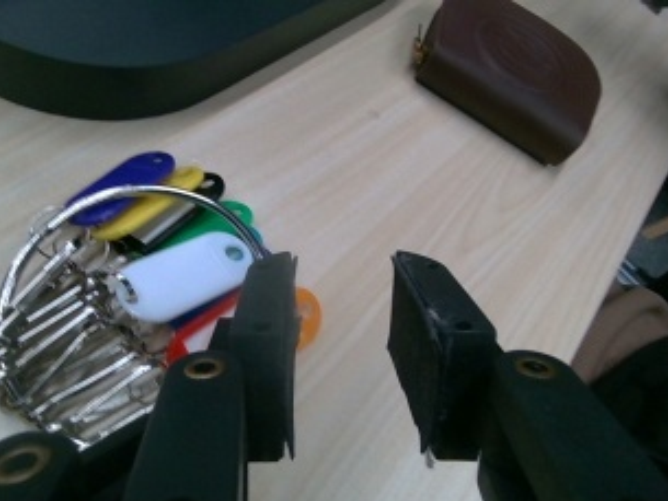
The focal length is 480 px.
Planning a pinch grasp: is the keys at x=163, y=272 narrower than the 30 mm finger gap? Return a boolean. Not visible? Then just say "can't see it". false
Point to a tape measure, then give the depth in mm. Not visible? Then just say "can't see it". can't see it
